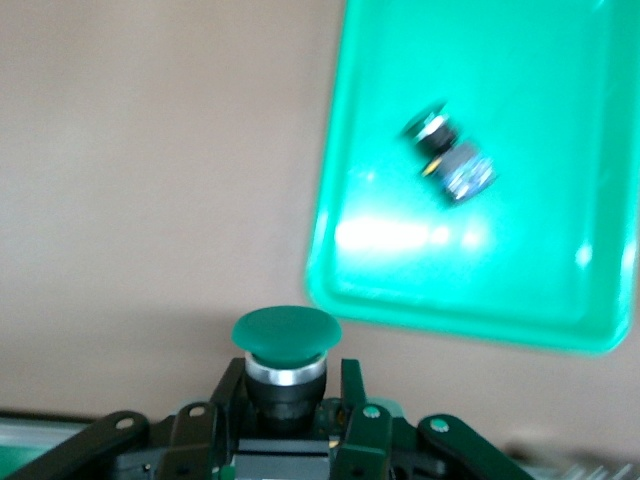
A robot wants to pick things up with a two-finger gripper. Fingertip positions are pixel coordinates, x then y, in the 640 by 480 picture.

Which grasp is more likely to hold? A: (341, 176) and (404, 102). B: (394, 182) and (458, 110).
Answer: B

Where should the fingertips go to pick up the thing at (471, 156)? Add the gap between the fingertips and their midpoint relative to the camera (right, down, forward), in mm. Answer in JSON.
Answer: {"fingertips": [[412, 181], [466, 137]], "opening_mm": 60, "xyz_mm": [97, -68, 321]}

